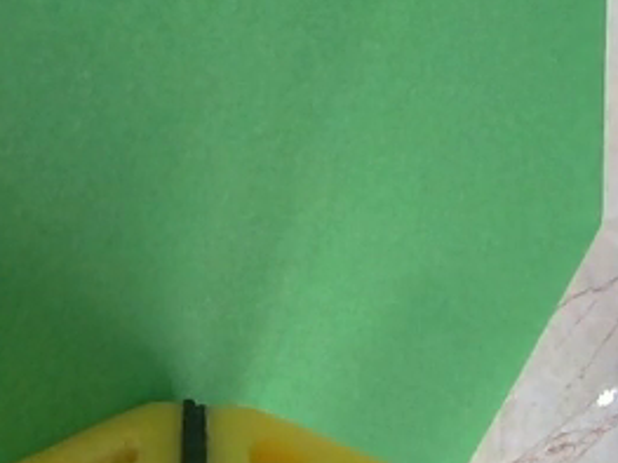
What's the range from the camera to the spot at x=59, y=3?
6.8 cm
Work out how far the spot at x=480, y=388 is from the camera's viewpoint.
14.5 cm
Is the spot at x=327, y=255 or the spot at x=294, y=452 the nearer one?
The spot at x=294, y=452
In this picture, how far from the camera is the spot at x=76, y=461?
7.9 cm
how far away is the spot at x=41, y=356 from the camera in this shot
7.8 cm
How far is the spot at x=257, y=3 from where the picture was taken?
8.4 cm
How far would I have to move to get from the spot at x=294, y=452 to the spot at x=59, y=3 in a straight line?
4.3 cm
